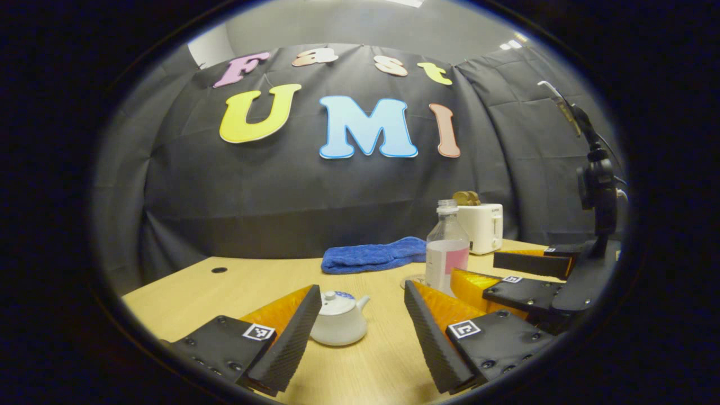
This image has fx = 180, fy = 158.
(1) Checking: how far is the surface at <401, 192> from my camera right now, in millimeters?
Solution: Somewhere near 666 mm.
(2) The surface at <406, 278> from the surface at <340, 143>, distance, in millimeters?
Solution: 547 mm or so.
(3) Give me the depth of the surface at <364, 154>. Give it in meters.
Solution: 0.639 m, roughly.
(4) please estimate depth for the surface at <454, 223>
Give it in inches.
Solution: About 8.9 in.
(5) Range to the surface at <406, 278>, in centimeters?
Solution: Somewhere near 39.6 cm.
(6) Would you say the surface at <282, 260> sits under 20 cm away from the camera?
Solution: No.
